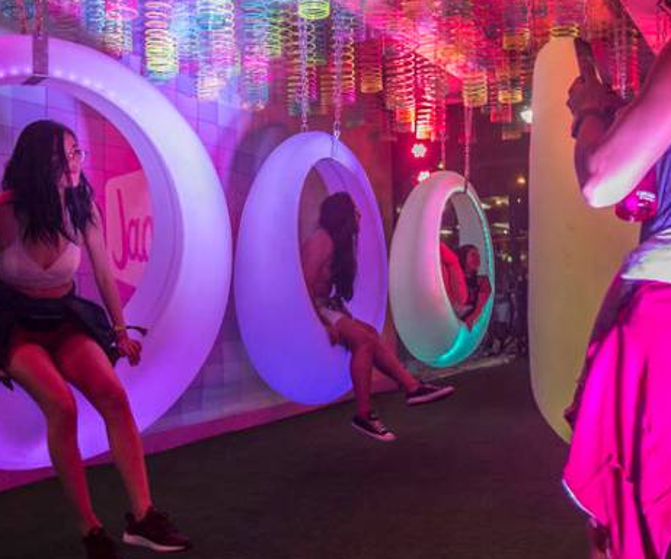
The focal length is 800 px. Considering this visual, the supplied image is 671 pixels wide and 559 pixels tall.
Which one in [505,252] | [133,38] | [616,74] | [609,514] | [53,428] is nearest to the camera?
[609,514]

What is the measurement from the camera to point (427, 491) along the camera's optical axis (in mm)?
3687

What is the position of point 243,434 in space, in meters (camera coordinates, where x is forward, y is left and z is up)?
(5.69, 0.61, -1.08)

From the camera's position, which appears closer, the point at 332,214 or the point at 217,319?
the point at 217,319

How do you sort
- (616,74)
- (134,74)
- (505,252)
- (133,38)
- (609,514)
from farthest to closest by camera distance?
(505,252) → (616,74) → (133,38) → (134,74) → (609,514)

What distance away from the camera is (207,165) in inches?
164

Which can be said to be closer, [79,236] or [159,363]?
[79,236]

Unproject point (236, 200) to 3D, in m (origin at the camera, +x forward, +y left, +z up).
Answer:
(6.28, 0.73, 0.61)

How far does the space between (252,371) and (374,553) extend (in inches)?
141

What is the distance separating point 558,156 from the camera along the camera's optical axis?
1.91 metres

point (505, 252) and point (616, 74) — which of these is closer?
point (616, 74)

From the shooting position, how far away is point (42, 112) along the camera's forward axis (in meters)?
4.72

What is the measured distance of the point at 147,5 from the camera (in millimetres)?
4350

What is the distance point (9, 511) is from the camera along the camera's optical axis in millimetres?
3760

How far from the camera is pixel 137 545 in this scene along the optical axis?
3.08 meters

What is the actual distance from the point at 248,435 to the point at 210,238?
6.46 ft

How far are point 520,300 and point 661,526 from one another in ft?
33.3

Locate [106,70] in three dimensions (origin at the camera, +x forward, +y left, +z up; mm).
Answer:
(3661, 973, 908)

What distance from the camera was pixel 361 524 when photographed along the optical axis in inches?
126

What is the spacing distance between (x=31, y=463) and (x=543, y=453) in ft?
8.58

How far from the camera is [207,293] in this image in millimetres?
4100

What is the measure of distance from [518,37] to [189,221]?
2444mm

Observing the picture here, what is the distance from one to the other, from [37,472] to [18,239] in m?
1.90
